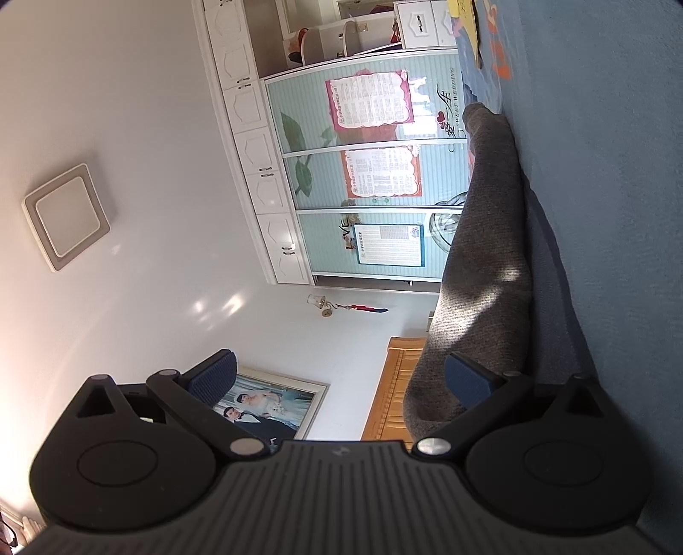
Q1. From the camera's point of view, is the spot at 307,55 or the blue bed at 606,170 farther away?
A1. It would be the spot at 307,55.

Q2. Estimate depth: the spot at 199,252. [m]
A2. 2.55 meters or so.

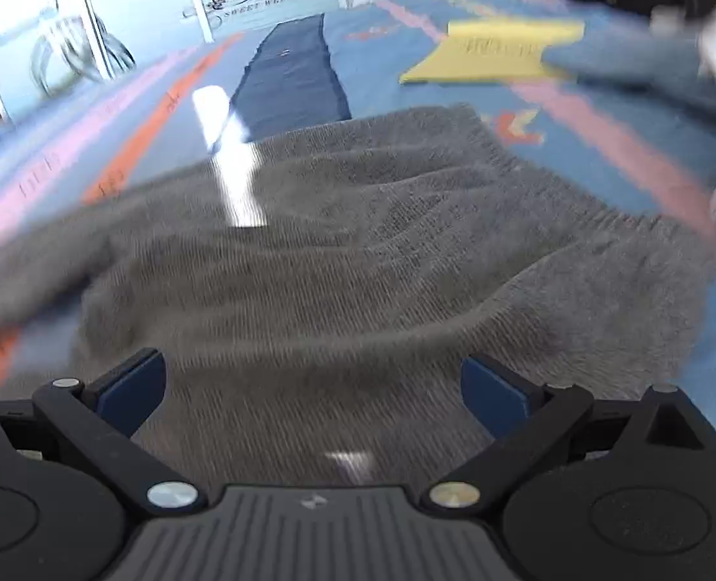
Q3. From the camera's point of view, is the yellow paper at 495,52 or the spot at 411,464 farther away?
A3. It would be the yellow paper at 495,52.

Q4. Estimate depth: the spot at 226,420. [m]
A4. 0.18 meters or so.

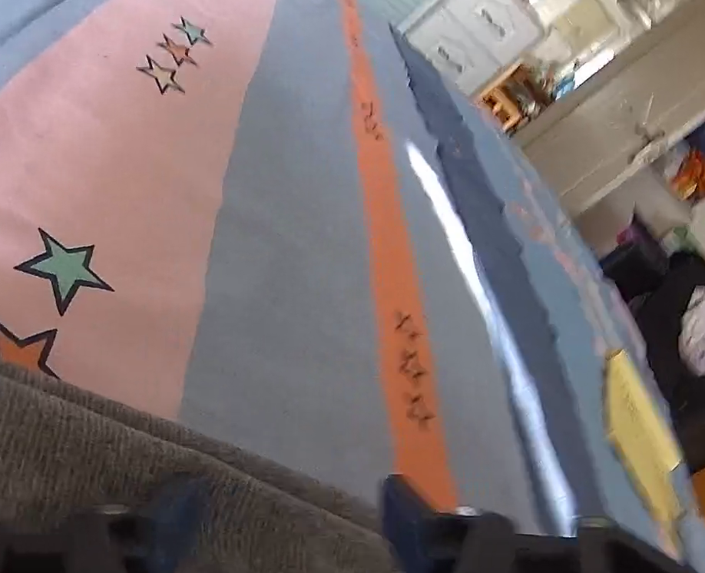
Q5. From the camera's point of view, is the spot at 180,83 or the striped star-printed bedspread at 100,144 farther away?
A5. It would be the spot at 180,83.

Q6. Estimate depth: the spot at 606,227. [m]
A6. 2.49 meters or so.

